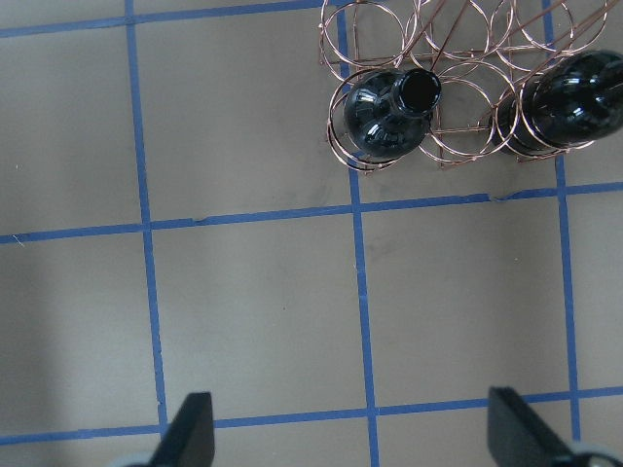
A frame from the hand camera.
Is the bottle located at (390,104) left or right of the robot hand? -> Right for the bottle located at (390,104).
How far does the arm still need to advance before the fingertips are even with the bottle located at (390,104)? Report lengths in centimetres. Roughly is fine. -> Around 15cm forward.
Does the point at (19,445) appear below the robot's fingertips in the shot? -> Yes.
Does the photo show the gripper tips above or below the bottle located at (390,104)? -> The gripper tips appear below the bottle located at (390,104) in the photo.
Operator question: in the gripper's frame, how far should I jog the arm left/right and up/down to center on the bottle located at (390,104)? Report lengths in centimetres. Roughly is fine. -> Go 4cm right and 13cm up.
